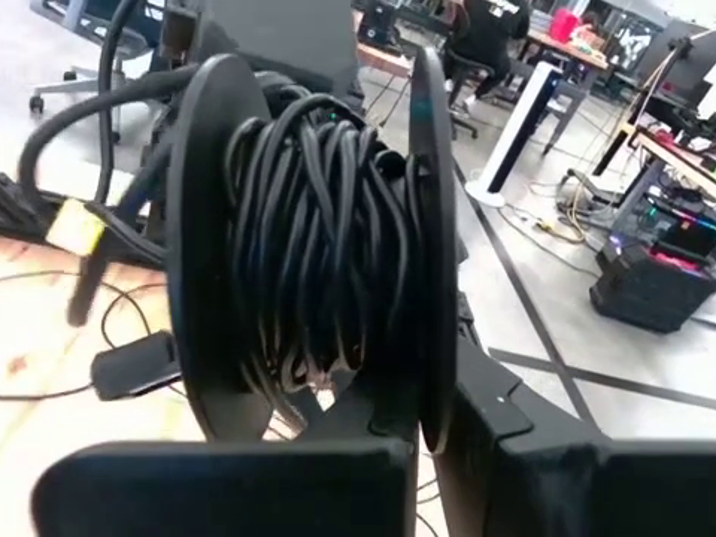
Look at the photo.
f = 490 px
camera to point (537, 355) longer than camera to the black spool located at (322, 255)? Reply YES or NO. YES
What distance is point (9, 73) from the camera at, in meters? about 2.443 meters
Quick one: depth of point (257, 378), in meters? about 0.099 meters
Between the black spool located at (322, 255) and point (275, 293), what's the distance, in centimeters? about 1.2 centimeters
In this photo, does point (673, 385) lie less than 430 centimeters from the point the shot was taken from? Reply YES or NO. YES
